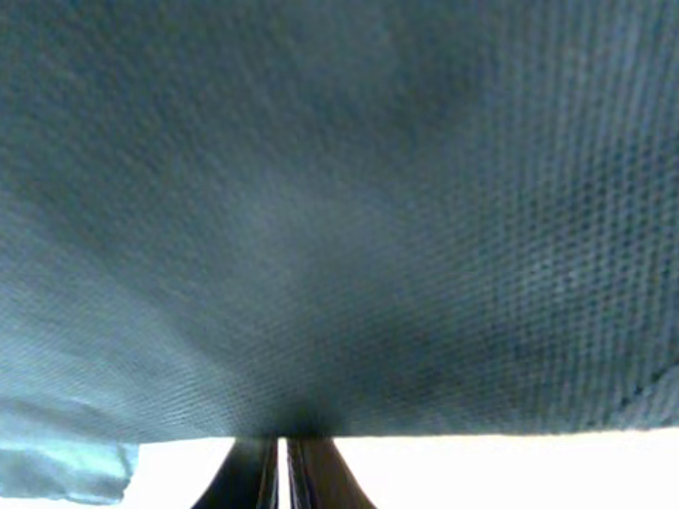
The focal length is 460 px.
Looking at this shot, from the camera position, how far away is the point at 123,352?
0.300ft

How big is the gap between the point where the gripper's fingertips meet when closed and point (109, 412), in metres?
0.05

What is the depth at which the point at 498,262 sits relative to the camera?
73mm

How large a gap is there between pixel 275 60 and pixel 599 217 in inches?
1.91

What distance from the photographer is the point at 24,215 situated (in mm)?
73

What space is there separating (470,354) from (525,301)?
0.01 meters

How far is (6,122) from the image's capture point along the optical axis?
62 mm

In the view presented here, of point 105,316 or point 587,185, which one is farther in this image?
point 105,316

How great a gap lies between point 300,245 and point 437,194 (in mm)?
22

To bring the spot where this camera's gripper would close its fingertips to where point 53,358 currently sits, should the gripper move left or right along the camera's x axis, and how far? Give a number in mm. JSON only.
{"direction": "left", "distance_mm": 53}

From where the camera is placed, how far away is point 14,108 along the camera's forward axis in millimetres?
61

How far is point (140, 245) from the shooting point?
2.98 inches

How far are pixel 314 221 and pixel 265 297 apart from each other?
0.02 m

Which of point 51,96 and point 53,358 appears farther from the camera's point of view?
point 53,358

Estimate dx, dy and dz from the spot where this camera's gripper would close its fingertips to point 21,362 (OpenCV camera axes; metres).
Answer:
(-0.062, -0.010, 0.002)

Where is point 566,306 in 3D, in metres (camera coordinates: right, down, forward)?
(0.035, 0.008, 0.076)

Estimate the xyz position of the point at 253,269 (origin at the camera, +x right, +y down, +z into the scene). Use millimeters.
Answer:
(-15, 3, 77)

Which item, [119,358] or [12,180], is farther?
[119,358]

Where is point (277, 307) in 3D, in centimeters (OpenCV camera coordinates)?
(-1.1, 0.9, 8.1)

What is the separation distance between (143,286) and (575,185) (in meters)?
0.07

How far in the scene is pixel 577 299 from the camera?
0.07 metres

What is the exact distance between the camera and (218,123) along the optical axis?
61 millimetres

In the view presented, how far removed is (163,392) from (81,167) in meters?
0.05

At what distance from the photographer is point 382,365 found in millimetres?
86
